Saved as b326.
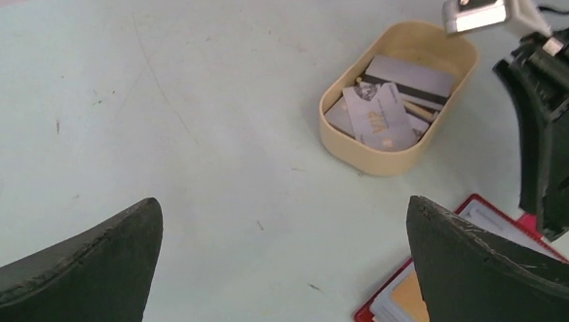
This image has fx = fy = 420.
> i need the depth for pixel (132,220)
That's 122 millimeters.
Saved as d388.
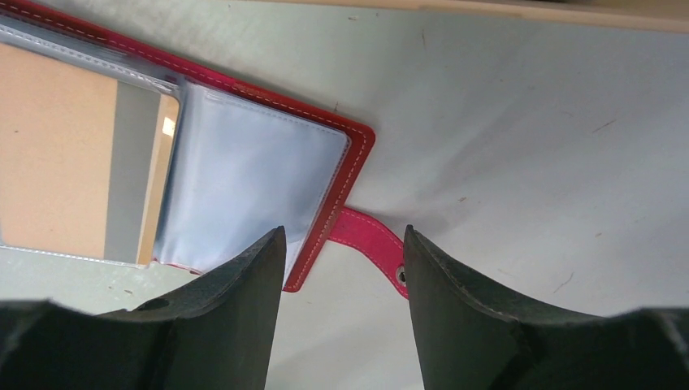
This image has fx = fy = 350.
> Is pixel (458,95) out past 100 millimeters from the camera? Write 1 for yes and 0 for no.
1
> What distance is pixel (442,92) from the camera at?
That's 136 millimeters.
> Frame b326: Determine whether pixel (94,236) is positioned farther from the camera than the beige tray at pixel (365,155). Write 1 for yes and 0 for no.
0
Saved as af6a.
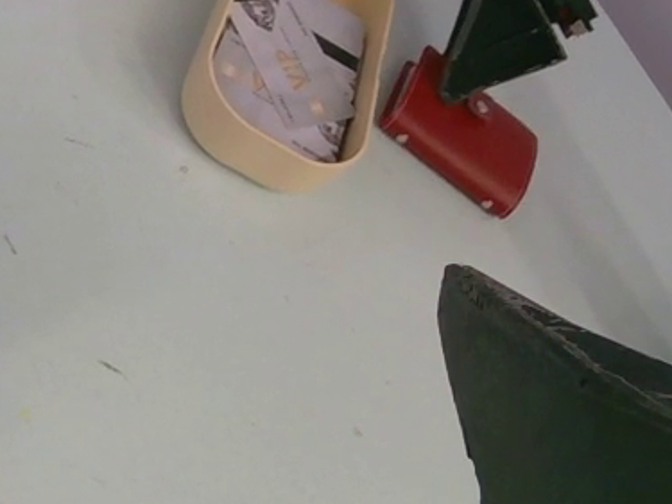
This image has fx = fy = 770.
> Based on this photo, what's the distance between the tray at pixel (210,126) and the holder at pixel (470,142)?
~195 millimeters
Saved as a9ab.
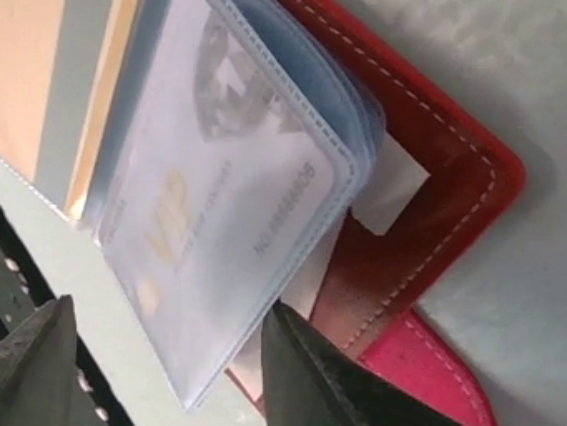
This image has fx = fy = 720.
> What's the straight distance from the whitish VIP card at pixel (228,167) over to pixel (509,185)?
About 52 millimeters.
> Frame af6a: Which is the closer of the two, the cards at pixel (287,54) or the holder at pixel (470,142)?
The cards, I think.
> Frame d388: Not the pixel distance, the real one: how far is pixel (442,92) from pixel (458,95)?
Looks like 7 millimeters.
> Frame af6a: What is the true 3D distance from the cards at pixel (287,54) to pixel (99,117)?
Just about 119 millimeters.
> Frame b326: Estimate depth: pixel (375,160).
It's roughly 360 millimeters from the lens.
